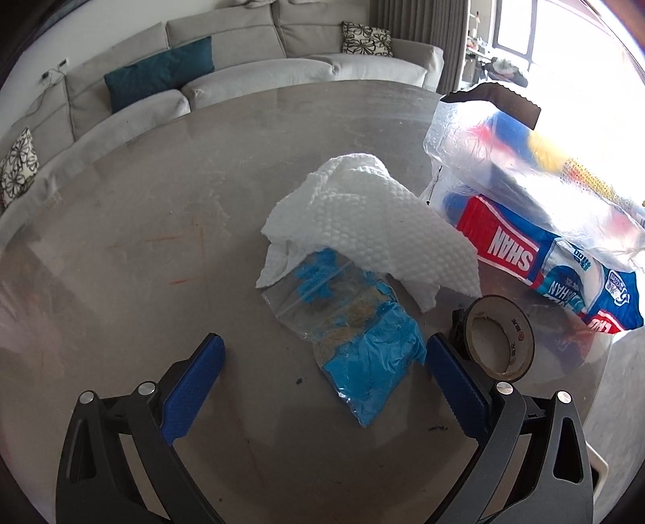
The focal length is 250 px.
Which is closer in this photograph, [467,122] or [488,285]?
[467,122]

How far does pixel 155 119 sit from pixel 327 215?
1101 millimetres

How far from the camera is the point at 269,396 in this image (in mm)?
102

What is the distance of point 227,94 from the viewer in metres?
0.827

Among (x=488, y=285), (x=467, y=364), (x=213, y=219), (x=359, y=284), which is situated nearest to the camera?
(x=467, y=364)

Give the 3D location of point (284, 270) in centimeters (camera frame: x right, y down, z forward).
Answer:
(-2.1, 0.0, 13.2)

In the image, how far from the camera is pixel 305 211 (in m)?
0.124

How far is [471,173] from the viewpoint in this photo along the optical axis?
9.7 centimetres

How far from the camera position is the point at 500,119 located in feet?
0.247

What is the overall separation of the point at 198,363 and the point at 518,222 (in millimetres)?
188

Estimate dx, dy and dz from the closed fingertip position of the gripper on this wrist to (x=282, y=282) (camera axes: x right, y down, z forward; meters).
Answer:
(-0.023, -0.028, 0.005)

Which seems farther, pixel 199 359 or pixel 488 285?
pixel 488 285

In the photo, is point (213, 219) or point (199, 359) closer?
point (199, 359)

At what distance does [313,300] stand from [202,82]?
1270 millimetres

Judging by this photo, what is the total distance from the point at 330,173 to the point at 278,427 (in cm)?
13.2

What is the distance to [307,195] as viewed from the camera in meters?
0.128

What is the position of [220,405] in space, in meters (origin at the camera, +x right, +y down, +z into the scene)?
(-0.049, 0.064, 0.098)

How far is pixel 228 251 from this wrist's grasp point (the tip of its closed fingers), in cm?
8.1

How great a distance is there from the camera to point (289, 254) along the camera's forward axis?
0.128 m

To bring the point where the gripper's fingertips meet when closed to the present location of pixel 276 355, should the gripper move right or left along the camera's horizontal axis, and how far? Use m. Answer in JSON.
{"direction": "left", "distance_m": 0.023}

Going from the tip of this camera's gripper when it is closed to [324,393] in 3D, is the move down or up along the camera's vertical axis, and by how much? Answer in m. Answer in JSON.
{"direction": "down", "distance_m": 0.022}

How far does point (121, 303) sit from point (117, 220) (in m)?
0.116

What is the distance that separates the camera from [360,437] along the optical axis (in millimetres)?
91

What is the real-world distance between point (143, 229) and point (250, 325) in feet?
0.468

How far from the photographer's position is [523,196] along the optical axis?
0.090 metres

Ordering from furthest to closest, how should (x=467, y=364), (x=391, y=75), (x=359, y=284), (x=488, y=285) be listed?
(x=391, y=75) > (x=488, y=285) > (x=359, y=284) > (x=467, y=364)

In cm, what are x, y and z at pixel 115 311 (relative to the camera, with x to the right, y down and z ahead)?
(-14.4, 2.9, 12.6)
